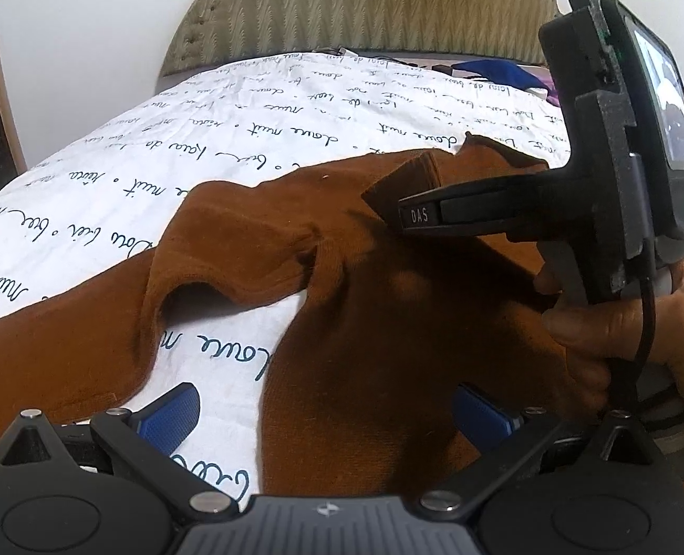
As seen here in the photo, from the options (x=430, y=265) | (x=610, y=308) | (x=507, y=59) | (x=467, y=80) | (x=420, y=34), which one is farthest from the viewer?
(x=507, y=59)

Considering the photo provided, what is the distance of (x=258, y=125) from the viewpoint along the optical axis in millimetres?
385

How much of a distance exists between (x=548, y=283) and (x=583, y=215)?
0.067m

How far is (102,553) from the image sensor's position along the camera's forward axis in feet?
0.127

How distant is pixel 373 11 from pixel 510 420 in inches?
49.61

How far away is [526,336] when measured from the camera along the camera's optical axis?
20.5cm

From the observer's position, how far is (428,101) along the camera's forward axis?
0.528m

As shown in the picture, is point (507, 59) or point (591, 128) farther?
point (507, 59)

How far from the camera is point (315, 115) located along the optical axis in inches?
16.47

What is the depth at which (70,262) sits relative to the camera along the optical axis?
0.219 metres

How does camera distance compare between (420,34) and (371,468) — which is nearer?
(371,468)

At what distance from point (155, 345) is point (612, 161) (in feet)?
0.634

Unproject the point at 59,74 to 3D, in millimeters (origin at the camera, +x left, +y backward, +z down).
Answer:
(676, -676, -504)

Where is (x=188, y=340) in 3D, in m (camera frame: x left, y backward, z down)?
(0.079, -0.190, 0.032)

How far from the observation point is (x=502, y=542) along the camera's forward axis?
0.046 metres

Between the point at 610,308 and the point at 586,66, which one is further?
the point at 610,308

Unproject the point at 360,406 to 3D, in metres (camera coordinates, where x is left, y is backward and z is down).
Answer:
(-0.008, -0.163, 0.055)

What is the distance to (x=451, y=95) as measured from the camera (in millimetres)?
561

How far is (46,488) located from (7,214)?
309mm

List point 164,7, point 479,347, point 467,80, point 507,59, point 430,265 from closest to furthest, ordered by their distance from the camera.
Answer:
point 479,347, point 430,265, point 467,80, point 164,7, point 507,59

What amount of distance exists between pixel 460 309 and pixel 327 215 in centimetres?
11.4

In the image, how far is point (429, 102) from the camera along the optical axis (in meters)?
0.529

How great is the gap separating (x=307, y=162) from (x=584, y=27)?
0.910 feet
